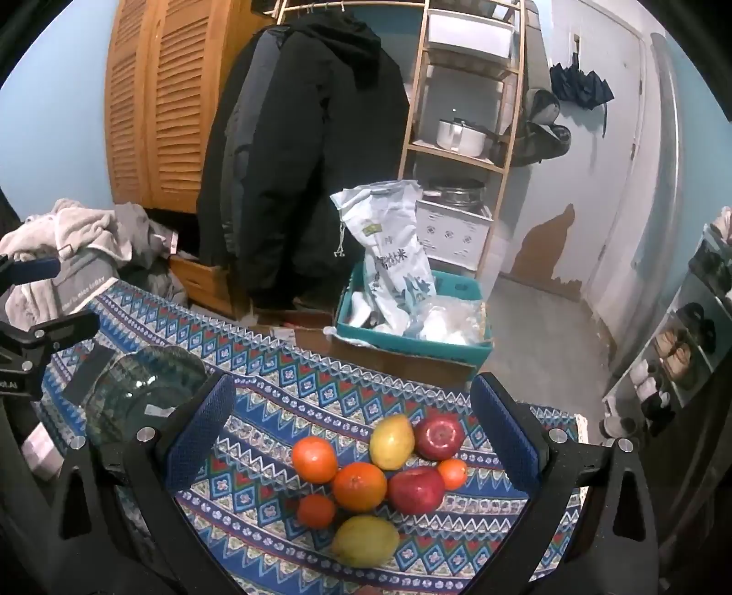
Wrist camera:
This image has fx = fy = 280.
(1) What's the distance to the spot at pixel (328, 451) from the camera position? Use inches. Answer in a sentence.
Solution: The spot at pixel (328, 451) is at a depth of 12.0 in.
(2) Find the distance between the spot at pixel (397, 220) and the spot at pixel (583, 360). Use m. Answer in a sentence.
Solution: The estimated distance from the spot at pixel (583, 360) to the spot at pixel (397, 220) is 1.210 m.
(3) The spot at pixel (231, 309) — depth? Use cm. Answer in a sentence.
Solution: From where the picture was taken, the spot at pixel (231, 309) is about 98.9 cm away.
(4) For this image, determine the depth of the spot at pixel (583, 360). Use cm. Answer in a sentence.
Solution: The camera sees the spot at pixel (583, 360) at a depth of 102.8 cm.
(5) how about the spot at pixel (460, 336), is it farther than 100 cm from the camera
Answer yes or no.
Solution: No
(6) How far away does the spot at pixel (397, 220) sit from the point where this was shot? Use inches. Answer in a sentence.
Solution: Relative to the camera, the spot at pixel (397, 220) sits at a depth of 25.7 in.
